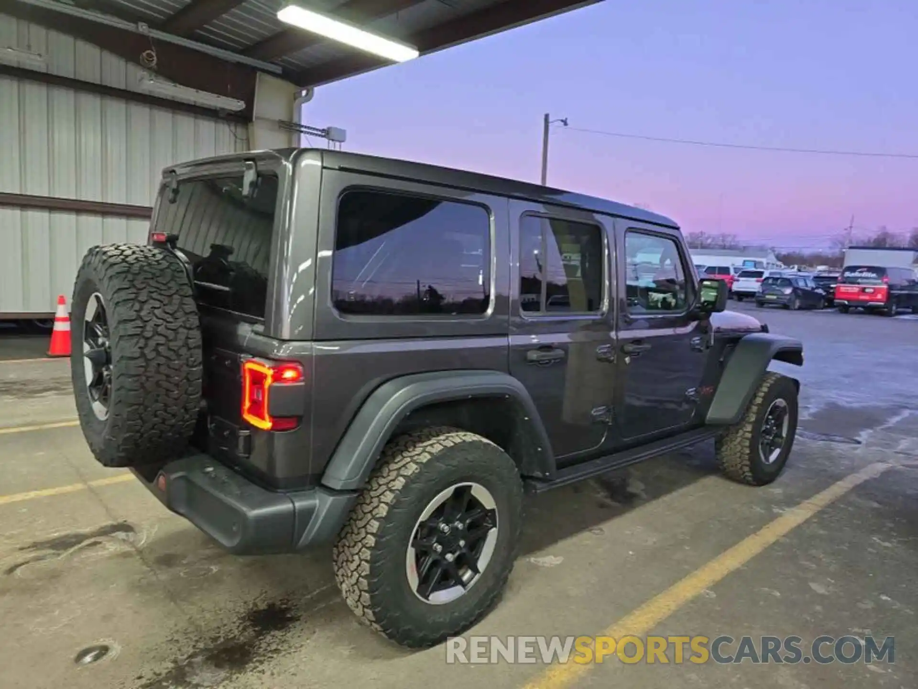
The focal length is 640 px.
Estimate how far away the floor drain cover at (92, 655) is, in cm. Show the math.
Endpoints: (74, 660), (110, 648)
Actual size: about 14.6 cm
Size in the image = sqrt((110 - 74)^2 + (660 - 648)^2) = 38 px
Distance = focal length * actual size / size in the image = 640 * 14.6 / 38 = 245.9 cm
